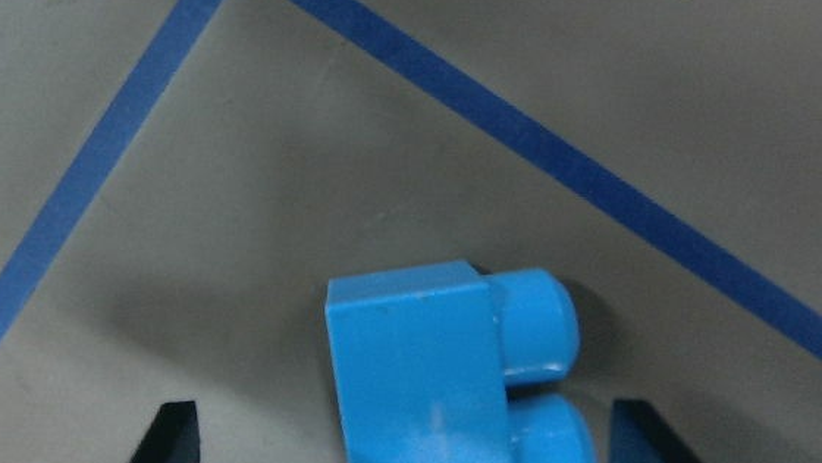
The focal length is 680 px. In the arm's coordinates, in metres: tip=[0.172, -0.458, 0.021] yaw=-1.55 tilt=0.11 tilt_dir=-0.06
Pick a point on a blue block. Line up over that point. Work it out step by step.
Blue block: at (432, 343)
Where the gripper would land: (409, 414)
Offset right in the image ≈ 0.004 m
Offset up in the image ≈ 0.019 m
Image right, in the arm's axes = (cos(yaw), sin(yaw)) = (cos(-1.55), sin(-1.55)) = (0.021, -1.000)
Image up, in the arm's axes = (-sin(yaw), cos(yaw)) = (1.000, 0.021)
Move = offset right × image right + offset up × image up = 0.004 × (0.021, -1.000) + 0.019 × (1.000, 0.021) = (0.019, -0.004) m
New position = tip + move = (0.172, -0.458) + (0.019, -0.004) = (0.191, -0.462) m
Distance to move = √(0.019² + (-0.004)²) = 0.019 m
Lined up already (within 0.02 m)? 0.019 < 0.02, so yes
